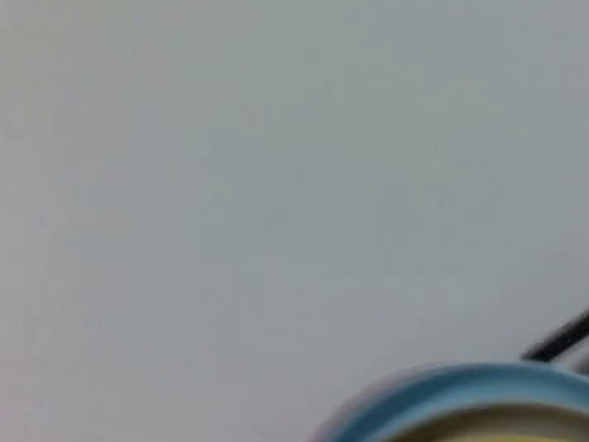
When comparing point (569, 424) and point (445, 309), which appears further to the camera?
point (445, 309)

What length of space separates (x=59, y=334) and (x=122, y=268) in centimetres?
5.5

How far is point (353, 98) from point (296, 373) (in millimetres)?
168

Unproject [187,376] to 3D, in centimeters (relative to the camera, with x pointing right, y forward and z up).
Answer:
(-6.2, 59.6, -9.0)

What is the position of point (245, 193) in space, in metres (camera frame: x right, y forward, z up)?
(-0.027, 0.559, 0.015)

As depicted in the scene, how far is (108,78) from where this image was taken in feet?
1.739

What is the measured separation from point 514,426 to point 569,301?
241mm

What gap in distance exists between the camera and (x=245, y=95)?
21.19 inches

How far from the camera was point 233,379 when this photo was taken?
59.7cm

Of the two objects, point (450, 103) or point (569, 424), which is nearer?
point (569, 424)

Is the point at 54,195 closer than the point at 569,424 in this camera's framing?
No

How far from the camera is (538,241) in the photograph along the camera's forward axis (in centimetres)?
56.7

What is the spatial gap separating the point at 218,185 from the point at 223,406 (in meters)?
0.137

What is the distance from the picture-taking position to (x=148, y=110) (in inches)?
21.24

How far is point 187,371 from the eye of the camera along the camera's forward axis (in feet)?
1.953

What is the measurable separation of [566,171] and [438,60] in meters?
0.097

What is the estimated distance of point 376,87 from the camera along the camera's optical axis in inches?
21.13

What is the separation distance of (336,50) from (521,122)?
0.356 feet

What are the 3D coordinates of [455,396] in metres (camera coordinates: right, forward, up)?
(0.058, 0.368, -0.064)

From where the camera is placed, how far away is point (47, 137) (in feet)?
1.783

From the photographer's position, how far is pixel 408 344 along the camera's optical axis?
0.590 m
